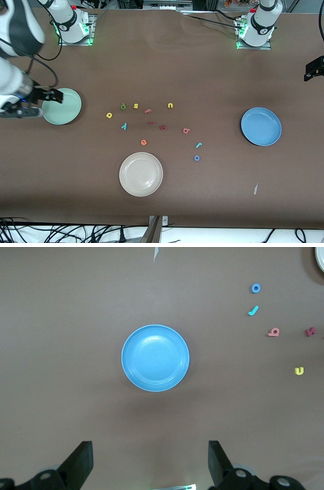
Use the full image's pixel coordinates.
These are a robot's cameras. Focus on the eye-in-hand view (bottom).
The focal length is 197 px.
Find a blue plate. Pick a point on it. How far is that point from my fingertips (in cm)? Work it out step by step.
Where the fingertips would meet: pixel (151, 444), depth ≈ 16.4 cm
Blue plate: pixel (155, 357), depth ≈ 58.8 cm
Ahead = object depth - fingertip depth = 58.8 - 16.4 = 42.4 cm
Right of the fingertips ≈ -1.3 cm
Down from the fingertips ≈ -10.0 cm
Straight-line distance = √(ahead² + right² + down²) = √(42.4² + (-1.3)² + (-10.0)²) = 43.6 cm
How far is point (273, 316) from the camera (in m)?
0.584
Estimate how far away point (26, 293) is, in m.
0.546
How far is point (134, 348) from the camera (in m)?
0.578
